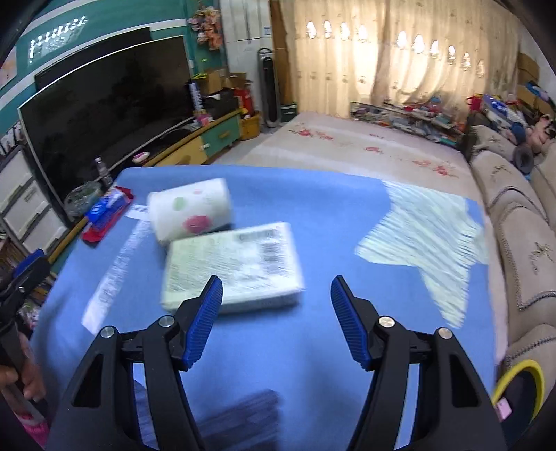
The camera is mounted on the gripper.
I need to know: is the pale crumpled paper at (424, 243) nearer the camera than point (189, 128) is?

yes

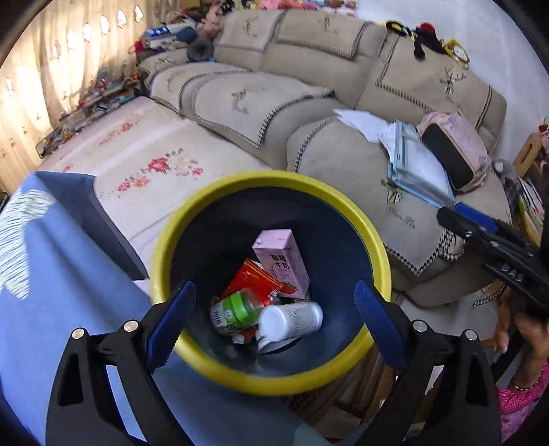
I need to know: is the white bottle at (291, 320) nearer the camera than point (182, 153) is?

yes

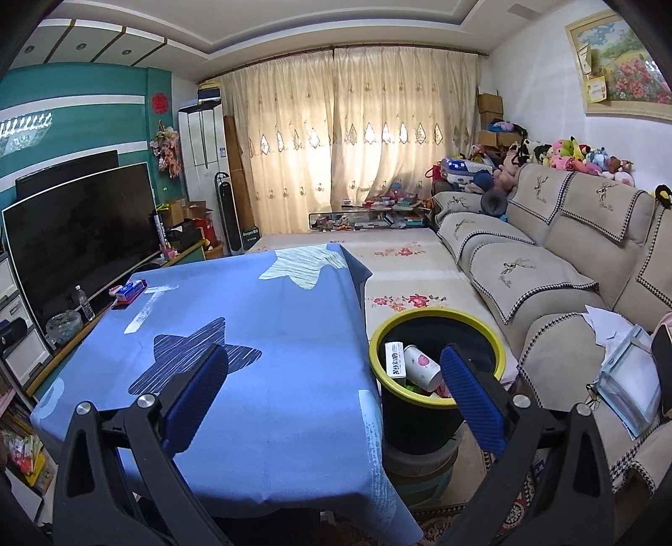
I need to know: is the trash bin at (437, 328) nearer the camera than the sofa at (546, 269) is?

yes

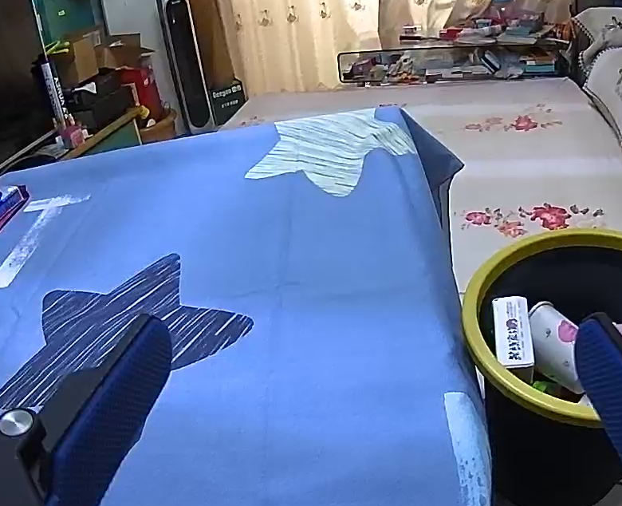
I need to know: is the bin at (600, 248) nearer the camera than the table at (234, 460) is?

no

